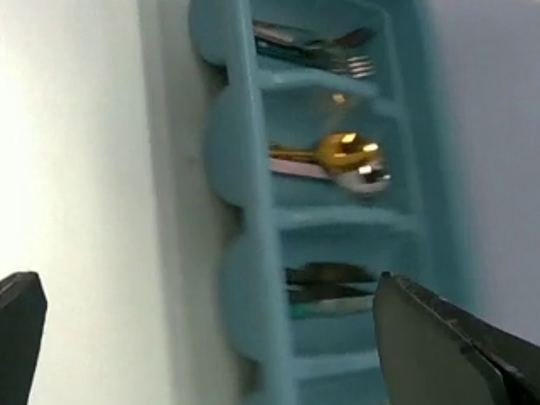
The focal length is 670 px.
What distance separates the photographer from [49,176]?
44.9 centimetres

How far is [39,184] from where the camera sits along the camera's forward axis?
1.454 ft

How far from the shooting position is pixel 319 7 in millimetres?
661

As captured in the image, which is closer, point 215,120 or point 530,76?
point 215,120

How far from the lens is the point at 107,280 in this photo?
46.2 cm

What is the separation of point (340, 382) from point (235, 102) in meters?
0.255

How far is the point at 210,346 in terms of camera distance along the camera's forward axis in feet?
1.674

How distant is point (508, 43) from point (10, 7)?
471 millimetres

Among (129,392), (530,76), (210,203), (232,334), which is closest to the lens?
(129,392)

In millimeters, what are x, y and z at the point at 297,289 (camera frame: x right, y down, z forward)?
(22, 73, 567)

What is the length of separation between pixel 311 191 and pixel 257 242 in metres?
0.142

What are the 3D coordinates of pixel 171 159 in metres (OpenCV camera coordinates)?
(-0.079, -0.034, 0.525)

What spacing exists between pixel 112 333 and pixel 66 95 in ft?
0.571

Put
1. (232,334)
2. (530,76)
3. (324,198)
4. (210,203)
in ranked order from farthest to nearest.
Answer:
(530,76), (324,198), (210,203), (232,334)

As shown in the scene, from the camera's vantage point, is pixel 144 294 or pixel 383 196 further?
pixel 383 196

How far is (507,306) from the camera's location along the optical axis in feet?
2.215

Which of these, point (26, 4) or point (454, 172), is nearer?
point (26, 4)

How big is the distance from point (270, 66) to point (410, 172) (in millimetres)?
188

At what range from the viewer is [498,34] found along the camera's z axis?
26.88 inches

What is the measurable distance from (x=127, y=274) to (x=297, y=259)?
160 mm

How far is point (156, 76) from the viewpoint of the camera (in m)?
0.532

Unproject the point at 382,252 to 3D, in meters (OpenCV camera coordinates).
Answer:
(0.107, 0.048, 0.655)

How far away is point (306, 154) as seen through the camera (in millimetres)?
611
